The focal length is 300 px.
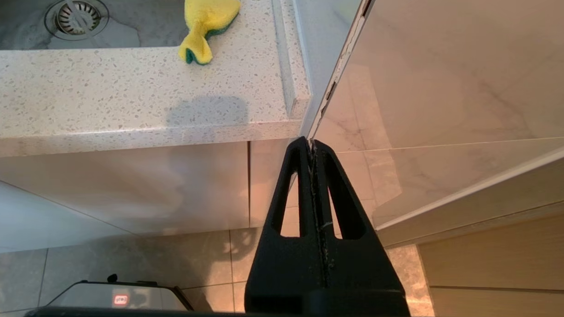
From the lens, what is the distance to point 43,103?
0.282 metres

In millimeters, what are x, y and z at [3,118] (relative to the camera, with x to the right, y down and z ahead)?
(-259, -37, 273)

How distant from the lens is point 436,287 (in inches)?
40.21

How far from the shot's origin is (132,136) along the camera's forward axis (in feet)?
0.953

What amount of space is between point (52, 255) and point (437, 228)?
1.228 metres

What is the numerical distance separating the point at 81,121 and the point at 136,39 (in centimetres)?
37.7

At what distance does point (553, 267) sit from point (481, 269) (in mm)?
211

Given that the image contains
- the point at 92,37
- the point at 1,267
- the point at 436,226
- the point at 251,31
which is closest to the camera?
the point at 251,31

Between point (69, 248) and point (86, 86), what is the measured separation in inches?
37.90

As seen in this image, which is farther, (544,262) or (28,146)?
(544,262)

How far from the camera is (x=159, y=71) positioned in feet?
1.013

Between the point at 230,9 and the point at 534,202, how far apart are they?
63.2 centimetres

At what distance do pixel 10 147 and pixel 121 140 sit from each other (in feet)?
0.324

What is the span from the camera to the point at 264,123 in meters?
0.303

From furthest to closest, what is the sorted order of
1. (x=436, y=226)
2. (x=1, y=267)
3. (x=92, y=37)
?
(x=1, y=267) > (x=436, y=226) > (x=92, y=37)

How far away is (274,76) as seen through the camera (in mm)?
324

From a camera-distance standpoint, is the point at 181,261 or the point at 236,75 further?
the point at 181,261

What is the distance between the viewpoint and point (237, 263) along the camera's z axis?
40.32 inches

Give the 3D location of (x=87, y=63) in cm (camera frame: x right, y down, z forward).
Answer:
(-20.0, -9.8, 30.4)

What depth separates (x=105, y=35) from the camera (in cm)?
58.0

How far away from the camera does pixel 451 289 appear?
3.069 feet

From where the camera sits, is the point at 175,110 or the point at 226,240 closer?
the point at 175,110

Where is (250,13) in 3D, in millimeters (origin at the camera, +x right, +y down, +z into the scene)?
(-38, -173, 356)
